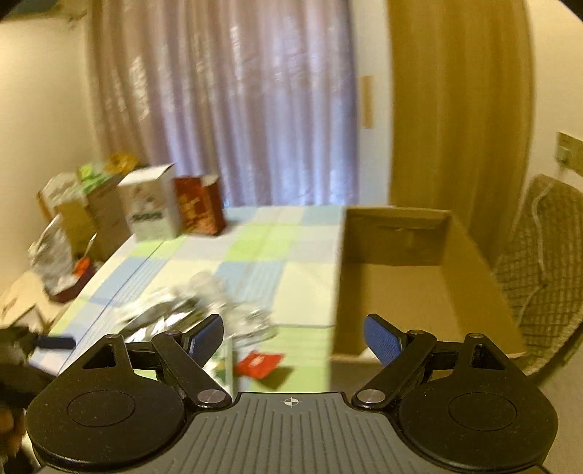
> How far does the red packet at x=257, y=362 lie from the point of view of this shot? [cm] Answer in a sentence.
It's 34.9 cm away.
> distance from camera to the cardboard box at x=400, y=277? [cm] Tell me briefly.
Depth: 50.1 cm.
> In terms of distance to the camera, which is greater: point x=197, y=49 or point x=188, y=144? Answer in a sentence.
Point x=188, y=144 is the more distant one.
